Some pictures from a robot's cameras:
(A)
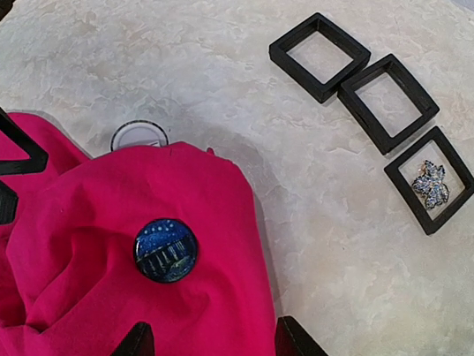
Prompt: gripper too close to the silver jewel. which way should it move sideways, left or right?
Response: Left

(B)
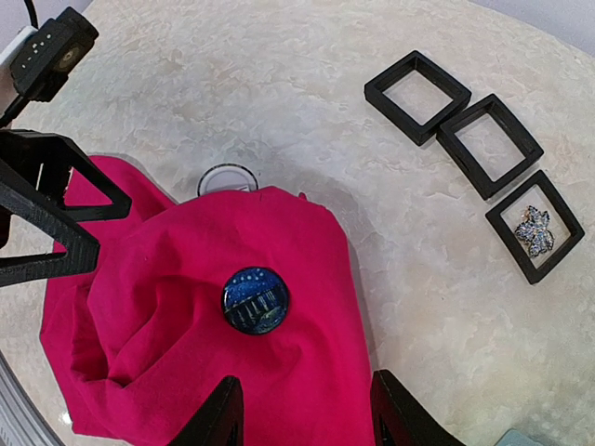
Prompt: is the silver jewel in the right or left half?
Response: Right

